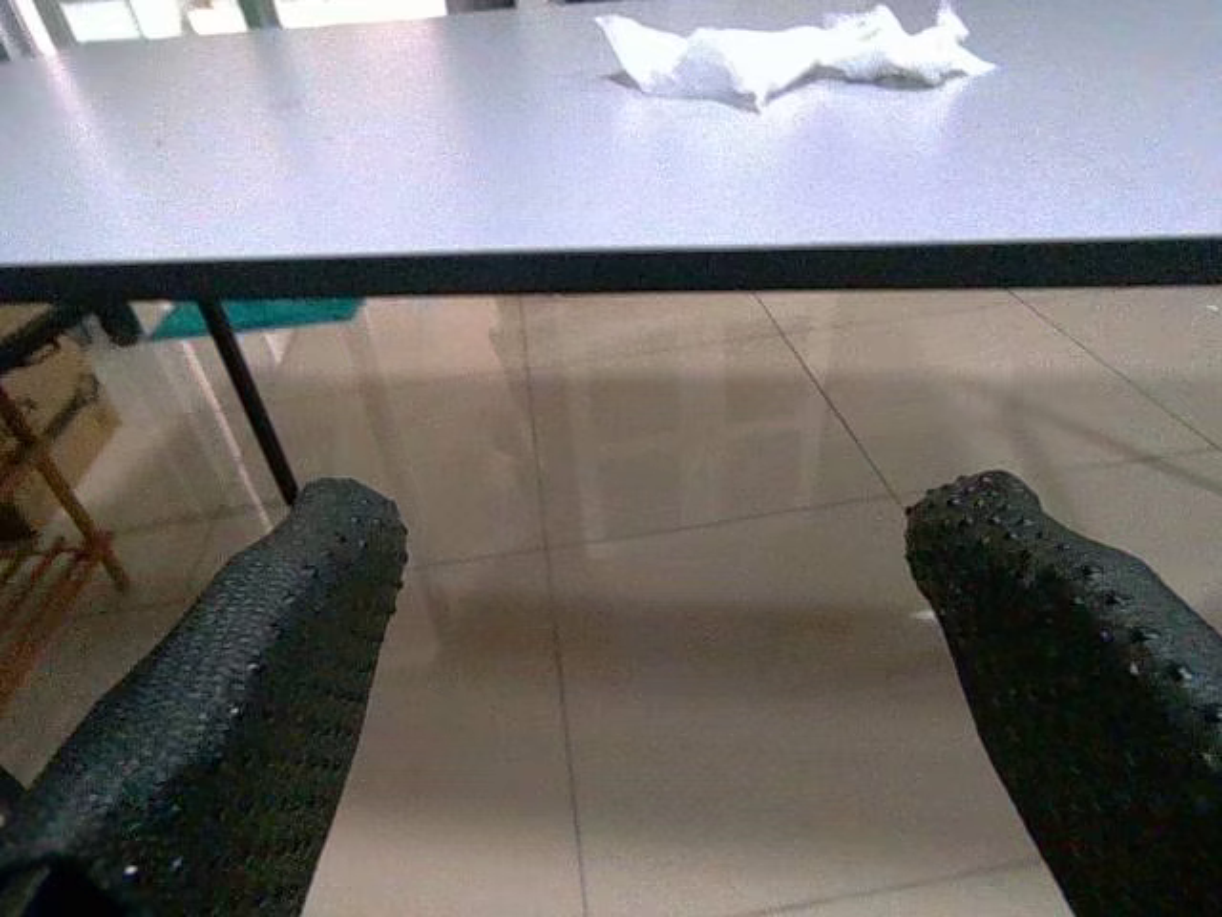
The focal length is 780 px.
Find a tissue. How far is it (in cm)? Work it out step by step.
Pixel: (781, 52)
Edges: (621, 67), (972, 51)
Size in pixels = √((972 − 621)² + (67 − 51)²) = 351 px
Physical size ≈ 19.7 cm
Depth = focal length × physical size / size in pixels = 780 × 19.7 / 351 = 43.8 cm
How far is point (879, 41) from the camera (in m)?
0.426
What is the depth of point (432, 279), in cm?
29.5
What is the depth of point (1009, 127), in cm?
34.8
